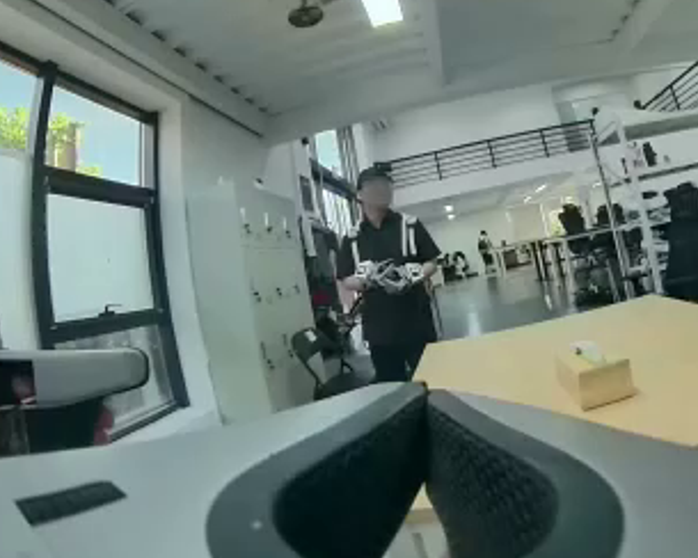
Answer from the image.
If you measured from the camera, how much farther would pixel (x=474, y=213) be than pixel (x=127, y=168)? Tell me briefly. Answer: By about 2.51 meters.
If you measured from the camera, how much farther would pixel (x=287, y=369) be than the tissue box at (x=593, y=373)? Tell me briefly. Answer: By about 1.90 meters.
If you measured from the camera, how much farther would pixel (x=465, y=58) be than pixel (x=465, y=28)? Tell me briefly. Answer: By about 0.43 meters.
